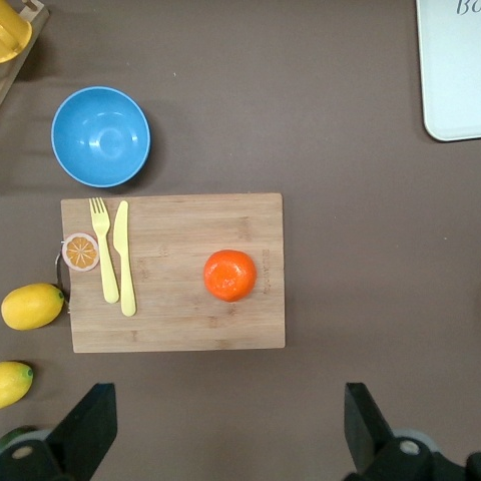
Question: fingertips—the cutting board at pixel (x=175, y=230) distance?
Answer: Roughly 437mm.

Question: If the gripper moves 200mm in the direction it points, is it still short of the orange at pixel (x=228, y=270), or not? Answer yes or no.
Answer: yes

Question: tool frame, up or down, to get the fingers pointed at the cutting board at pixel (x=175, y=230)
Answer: It's up.

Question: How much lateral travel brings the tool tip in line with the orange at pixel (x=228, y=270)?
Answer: 26mm left, roughly.

